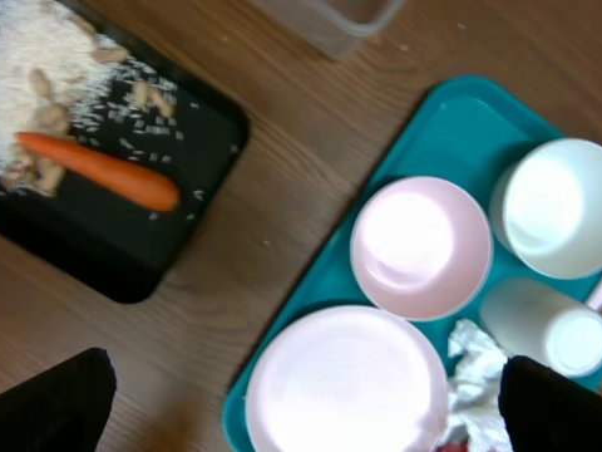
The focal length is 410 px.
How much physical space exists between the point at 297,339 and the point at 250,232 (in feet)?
0.35

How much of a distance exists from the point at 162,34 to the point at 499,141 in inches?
12.60

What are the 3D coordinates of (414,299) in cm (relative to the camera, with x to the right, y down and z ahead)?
(10.2, 6.6, 36.4)

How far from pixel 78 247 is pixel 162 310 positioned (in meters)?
0.09

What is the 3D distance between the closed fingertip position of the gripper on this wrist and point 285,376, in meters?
0.30

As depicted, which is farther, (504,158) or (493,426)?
(504,158)

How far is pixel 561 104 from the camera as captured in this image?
0.39 m

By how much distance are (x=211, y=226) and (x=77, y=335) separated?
6.09 inches

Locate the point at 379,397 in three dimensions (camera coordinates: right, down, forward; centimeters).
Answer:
(7.5, 16.3, 38.6)

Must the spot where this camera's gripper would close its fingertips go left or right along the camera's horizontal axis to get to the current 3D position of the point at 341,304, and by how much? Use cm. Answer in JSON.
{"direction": "right", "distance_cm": 3.7}

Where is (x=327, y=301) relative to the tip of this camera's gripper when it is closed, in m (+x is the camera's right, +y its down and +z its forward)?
(0.024, 0.037, 0.284)

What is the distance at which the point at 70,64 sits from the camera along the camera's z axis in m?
0.34

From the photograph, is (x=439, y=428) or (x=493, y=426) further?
(x=439, y=428)

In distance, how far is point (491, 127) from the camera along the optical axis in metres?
0.38

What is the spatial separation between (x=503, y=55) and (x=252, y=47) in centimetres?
23.4

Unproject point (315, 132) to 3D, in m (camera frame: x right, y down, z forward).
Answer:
(0.013, -0.085, 0.369)

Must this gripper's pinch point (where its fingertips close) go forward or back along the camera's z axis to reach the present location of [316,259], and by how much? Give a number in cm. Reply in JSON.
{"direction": "forward", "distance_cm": 28.1}

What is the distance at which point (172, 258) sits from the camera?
0.37m

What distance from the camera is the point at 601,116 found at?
39.0 cm

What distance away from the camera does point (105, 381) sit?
0.09 m

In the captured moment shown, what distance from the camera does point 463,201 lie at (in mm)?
337

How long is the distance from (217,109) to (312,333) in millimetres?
217

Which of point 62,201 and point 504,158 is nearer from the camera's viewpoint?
point 62,201

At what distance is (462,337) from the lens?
0.37 metres

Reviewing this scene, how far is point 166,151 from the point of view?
1.173 feet
